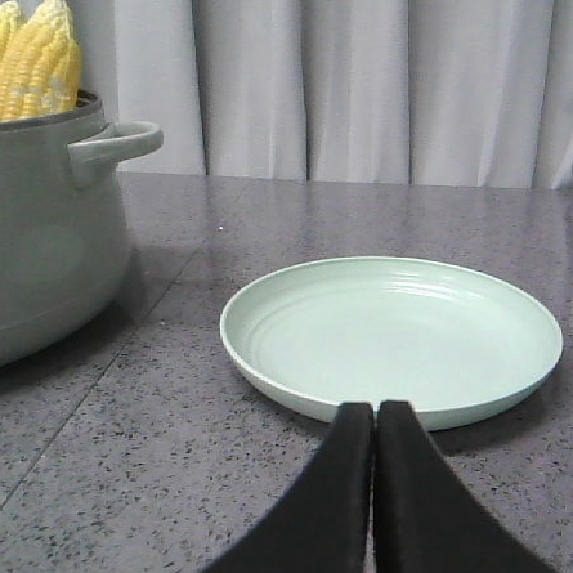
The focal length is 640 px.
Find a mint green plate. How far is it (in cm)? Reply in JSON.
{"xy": [444, 338], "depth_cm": 40.1}
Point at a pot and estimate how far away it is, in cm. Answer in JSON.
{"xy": [46, 237], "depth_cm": 33.6}
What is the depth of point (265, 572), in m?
0.066
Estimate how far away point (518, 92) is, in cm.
75.4
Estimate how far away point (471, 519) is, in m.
0.078
